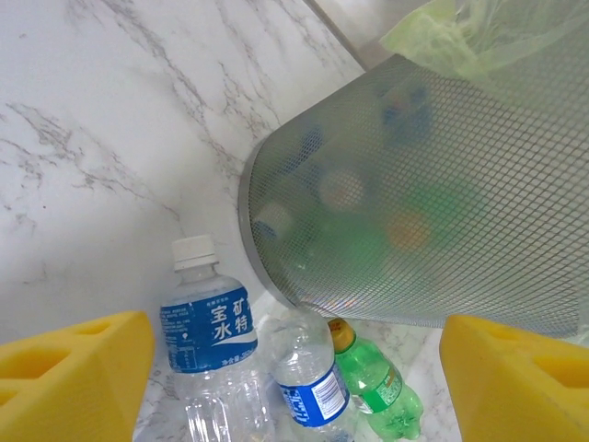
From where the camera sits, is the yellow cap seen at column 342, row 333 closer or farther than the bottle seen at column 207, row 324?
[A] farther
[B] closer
[A] farther
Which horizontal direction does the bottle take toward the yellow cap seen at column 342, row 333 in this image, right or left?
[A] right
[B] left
[A] right
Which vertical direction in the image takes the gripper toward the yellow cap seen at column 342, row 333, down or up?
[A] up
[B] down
[B] down
